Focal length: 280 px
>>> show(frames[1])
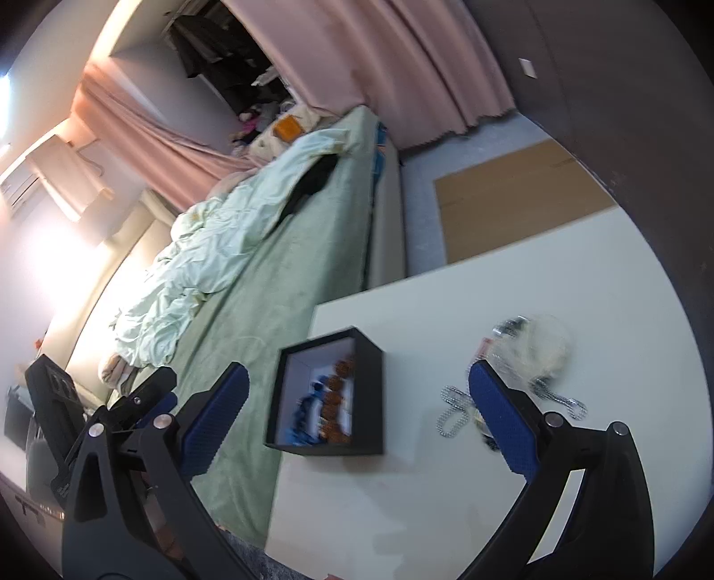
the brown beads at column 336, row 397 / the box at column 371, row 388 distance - 5.7 centimetres
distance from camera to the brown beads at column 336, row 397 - 28.2 centimetres
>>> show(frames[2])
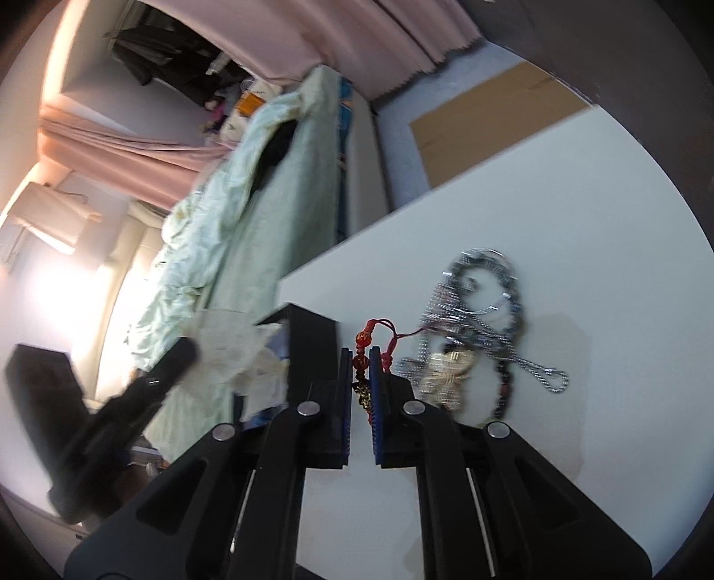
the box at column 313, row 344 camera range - 23.5 centimetres
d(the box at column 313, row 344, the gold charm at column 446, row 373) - 11.8 centimetres
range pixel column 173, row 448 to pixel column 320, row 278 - 74.0 centimetres
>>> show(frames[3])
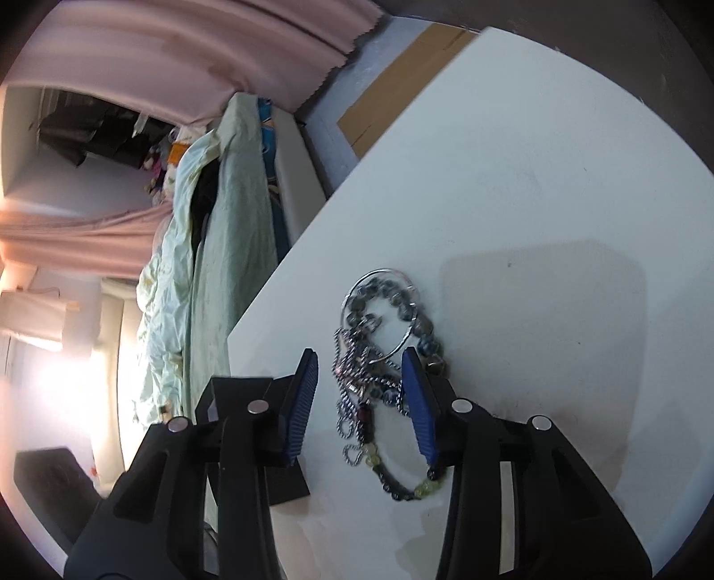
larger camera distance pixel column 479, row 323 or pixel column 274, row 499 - Pixel column 274, row 499
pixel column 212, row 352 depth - 43.0 centimetres
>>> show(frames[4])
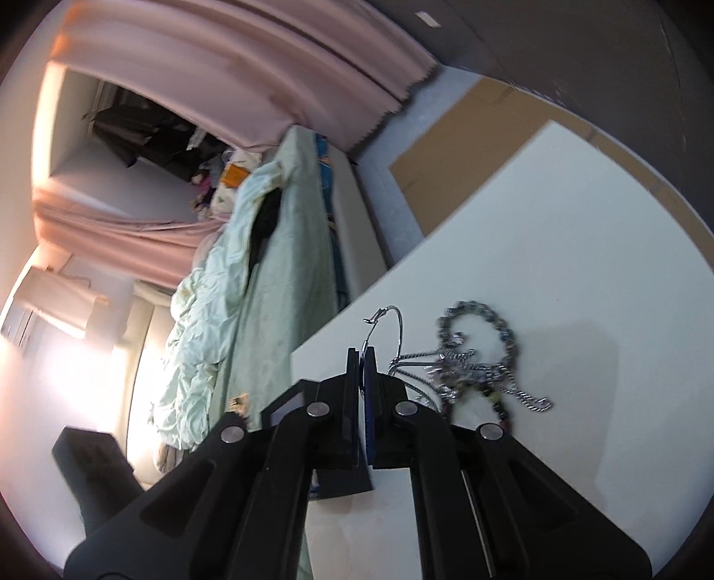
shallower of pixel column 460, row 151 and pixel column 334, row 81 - Pixel column 460, row 151
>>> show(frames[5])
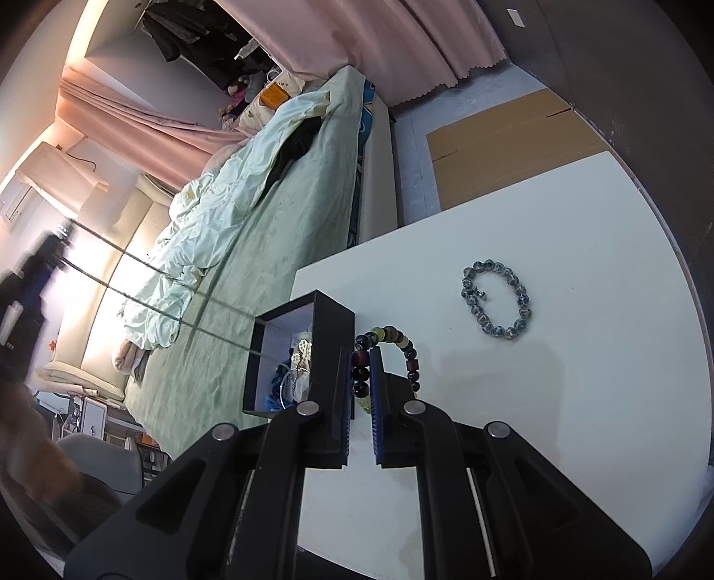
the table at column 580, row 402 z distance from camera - 12.6 centimetres
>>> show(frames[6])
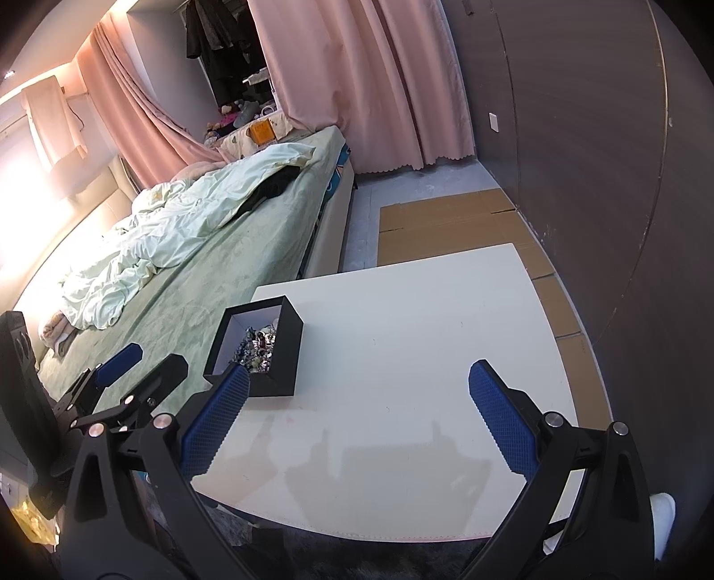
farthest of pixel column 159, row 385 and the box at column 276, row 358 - The box at column 276, row 358
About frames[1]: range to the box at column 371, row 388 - 24.6 centimetres
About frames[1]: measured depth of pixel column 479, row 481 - 16.2 centimetres
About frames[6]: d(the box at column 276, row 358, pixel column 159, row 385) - 17.9 centimetres
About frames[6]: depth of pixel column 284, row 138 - 157.0 centimetres
